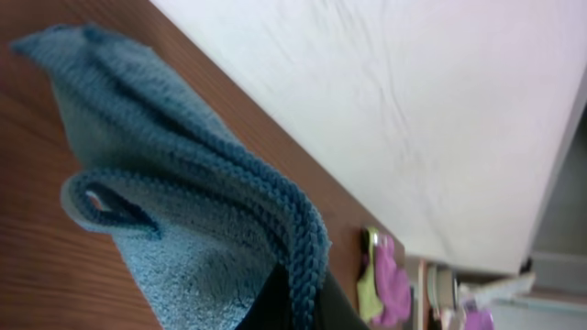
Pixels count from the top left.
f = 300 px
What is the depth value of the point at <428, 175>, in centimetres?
Approximately 58.7 cm.

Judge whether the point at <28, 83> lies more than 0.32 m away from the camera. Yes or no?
No.

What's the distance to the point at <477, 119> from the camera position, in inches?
Approximately 16.6 in.

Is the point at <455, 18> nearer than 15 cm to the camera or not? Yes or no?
No.

